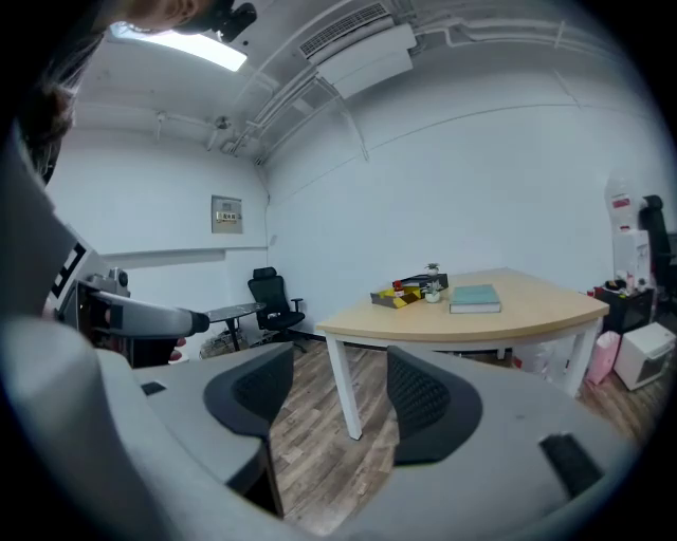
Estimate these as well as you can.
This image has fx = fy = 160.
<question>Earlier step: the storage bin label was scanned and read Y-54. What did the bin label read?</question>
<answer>The bin label read Y-54.</answer>
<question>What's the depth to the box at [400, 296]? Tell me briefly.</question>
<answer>2.2 feet, roughly.</answer>
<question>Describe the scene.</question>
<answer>A wide fisheye view shows a white-walled room with a wood-look floor, and two dark gripper fingers in the foreground. A light wooden table with white legs holds a teal book, a small potted plant and a black and yellow box. A black office chair and a small dark table stand in the far corner, and a water dispenser is on the right.</answer>
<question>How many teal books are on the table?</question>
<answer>There is one teal book on the table.</answer>
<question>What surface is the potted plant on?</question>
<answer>It is on a light wooden table with white legs.</answer>
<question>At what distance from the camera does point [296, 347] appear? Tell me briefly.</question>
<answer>6.6 feet or so.</answer>
